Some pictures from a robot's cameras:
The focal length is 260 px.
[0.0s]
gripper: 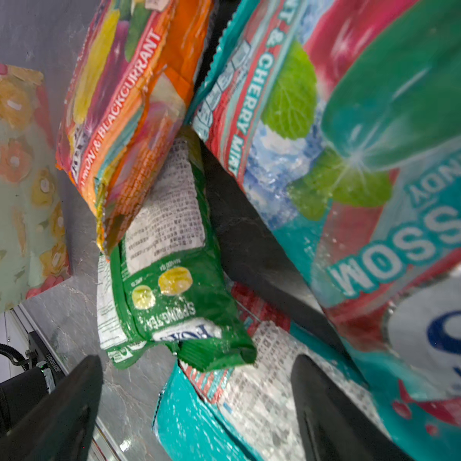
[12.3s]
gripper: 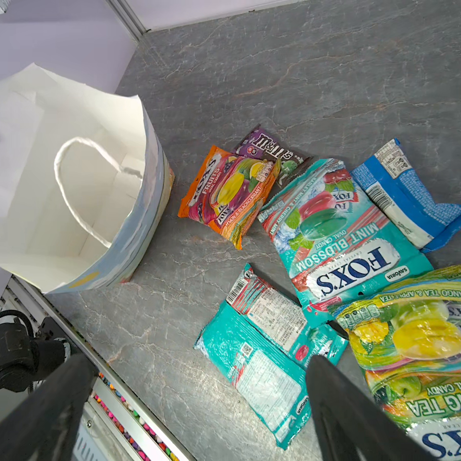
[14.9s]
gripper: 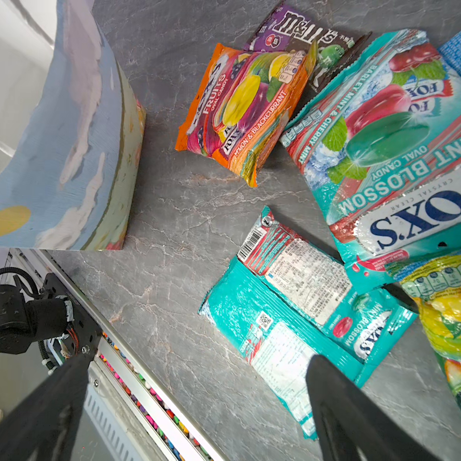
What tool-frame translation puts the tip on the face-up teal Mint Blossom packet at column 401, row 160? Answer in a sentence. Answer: Along the gripper's own axes, the face-up teal Mint Blossom packet at column 401, row 160 is offset from the fingertips by 15.2 cm to the right, 4.2 cm up and 12.9 cm forward.
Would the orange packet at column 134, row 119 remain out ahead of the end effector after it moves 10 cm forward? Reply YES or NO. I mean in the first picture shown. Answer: NO.
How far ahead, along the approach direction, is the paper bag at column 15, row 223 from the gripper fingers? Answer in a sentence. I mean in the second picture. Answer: The remaining forward travel before the fingers are even with the paper bag at column 15, row 223 is 20.1 cm.
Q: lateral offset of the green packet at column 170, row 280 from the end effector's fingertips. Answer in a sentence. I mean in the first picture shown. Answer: Seen from the wrist camera, the green packet at column 170, row 280 is offset from the fingertips by 1.1 cm to the left.
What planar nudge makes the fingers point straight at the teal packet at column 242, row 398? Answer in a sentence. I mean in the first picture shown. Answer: To line the gripper up with the teal packet at column 242, row 398, it should move 2.1 cm to the right and 2.9 cm down.
